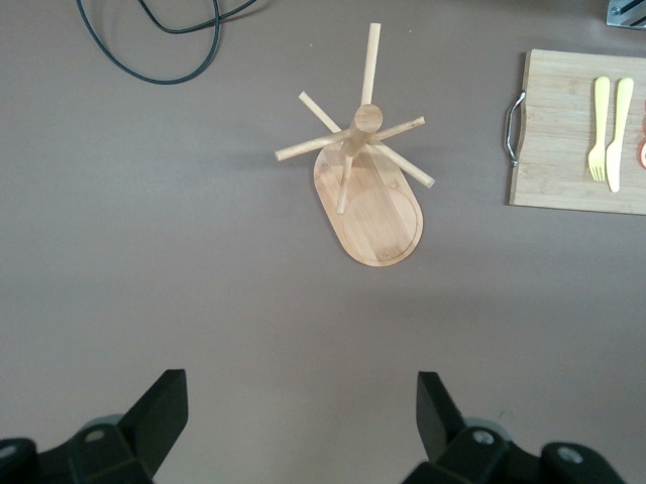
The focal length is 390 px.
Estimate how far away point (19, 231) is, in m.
0.621
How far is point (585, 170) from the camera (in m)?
0.617
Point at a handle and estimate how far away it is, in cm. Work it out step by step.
Location: (624, 90)
Endpoints: (617, 141), (626, 78)
Size in pixels = sqrt((626 - 617)^2 + (141 - 78)^2) = 64 px
Real size: about 9.4 cm
Distance from the camera = focal length * real size / size in pixels = 390 * 9.4 / 64 = 57.3 cm
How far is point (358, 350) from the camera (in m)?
0.655
